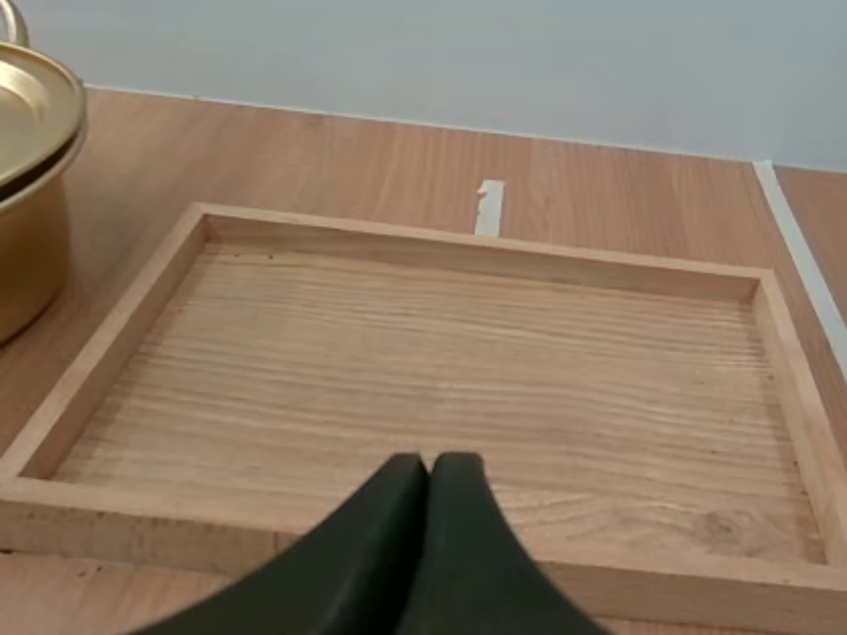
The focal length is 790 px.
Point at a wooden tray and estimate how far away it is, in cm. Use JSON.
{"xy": [631, 393], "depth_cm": 30.2}
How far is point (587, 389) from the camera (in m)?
0.301
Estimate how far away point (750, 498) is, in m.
0.267
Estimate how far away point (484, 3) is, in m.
0.440
